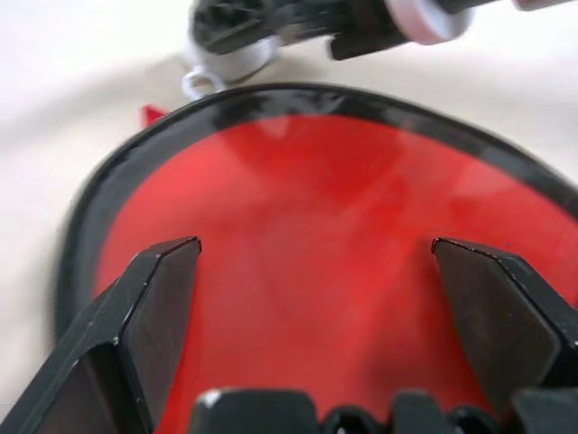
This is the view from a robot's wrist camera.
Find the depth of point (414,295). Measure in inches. About 4.0 inches
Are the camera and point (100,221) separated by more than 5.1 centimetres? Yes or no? Yes
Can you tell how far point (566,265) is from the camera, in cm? About 10.8 centimetres
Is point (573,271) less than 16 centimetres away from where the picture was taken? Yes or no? Yes
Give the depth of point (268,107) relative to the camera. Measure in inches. About 6.0 inches
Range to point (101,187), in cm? About 11.6 centimetres
